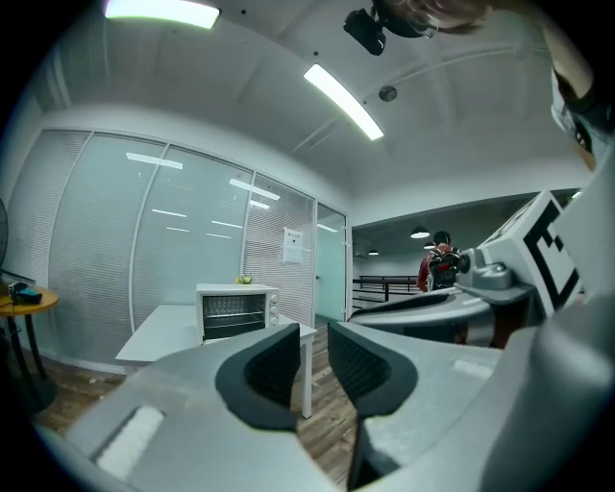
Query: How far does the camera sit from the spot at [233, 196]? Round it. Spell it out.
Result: one hundred fifty-two centimetres
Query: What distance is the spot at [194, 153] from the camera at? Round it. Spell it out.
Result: one hundred twenty-one centimetres
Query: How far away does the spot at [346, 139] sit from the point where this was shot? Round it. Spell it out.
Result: two hundred thirty-one centimetres
